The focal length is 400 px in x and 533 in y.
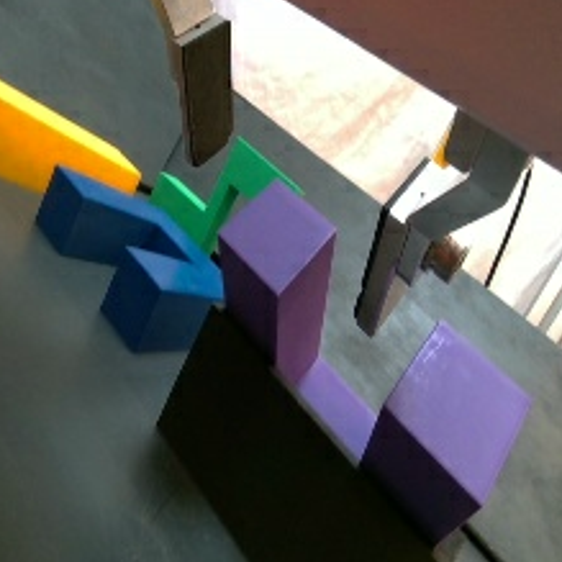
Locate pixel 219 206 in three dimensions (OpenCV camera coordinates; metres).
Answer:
(-0.051, -0.046, 0.334)

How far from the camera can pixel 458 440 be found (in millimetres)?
108

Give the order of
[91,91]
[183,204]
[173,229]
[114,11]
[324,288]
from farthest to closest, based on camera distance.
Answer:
1. [114,11]
2. [91,91]
3. [183,204]
4. [173,229]
5. [324,288]

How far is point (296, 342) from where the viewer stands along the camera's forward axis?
0.522ft

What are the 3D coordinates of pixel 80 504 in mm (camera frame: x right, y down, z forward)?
(-60, 50, 115)

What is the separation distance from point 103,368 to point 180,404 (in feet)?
0.129

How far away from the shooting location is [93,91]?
1.329ft

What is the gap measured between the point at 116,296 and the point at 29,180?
4.51 inches

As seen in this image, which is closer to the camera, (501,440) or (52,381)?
(501,440)

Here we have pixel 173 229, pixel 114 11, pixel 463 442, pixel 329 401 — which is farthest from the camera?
pixel 114 11

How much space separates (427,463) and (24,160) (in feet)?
0.883

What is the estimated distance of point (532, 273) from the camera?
0.536 metres

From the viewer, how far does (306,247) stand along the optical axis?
5.42 inches

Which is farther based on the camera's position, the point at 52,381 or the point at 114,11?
the point at 114,11

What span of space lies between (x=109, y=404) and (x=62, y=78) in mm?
313

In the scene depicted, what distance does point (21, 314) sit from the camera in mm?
162

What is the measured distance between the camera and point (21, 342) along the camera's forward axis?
0.150m

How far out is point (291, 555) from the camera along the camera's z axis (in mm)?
139

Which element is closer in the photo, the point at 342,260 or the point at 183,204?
the point at 183,204

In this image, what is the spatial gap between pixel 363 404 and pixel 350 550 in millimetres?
57

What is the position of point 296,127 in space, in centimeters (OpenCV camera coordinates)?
(2.4, -18.2, 64.1)

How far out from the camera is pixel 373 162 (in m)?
0.595
